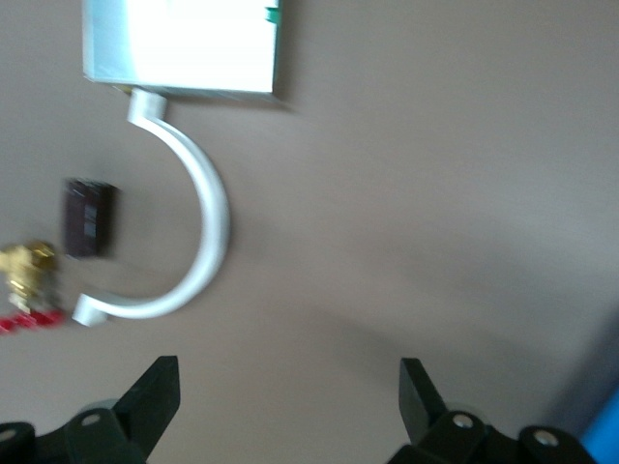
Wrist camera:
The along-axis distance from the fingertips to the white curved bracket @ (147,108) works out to 12.7 cm.
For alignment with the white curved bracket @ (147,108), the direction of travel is left.
